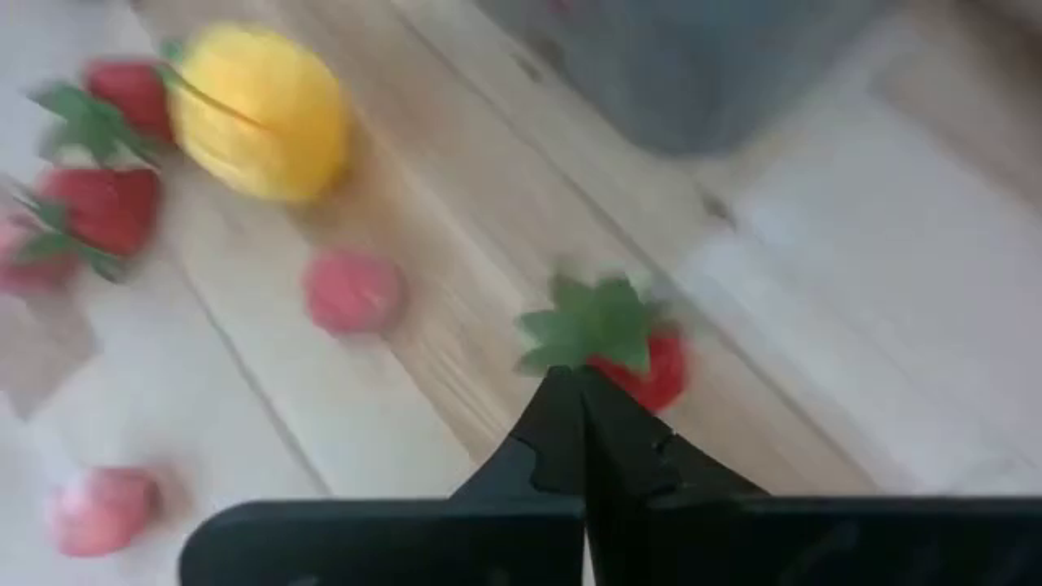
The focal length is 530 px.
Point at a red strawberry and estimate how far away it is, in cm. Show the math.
Location: (106, 196)
Opposite edges: (100, 170), (100, 249)
Size in the image = 249 - 170 = 79 px
Physical size ≈ 2.7 cm
Depth = focal length · physical size / size in the image = 530 · 2.7 / 79 = 18.1 cm
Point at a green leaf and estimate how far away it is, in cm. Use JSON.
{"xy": [49, 244], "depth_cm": 18.7}
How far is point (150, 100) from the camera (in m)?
0.180
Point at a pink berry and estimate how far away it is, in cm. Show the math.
Location: (352, 282)
Opposite edges: (306, 291), (402, 291)
Size in the image = 402 - 306 = 96 px
Physical size ≈ 2.8 cm
Depth = focal length · physical size / size in the image = 530 · 2.8 / 96 = 15.5 cm
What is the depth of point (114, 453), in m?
0.189
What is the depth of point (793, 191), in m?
0.148
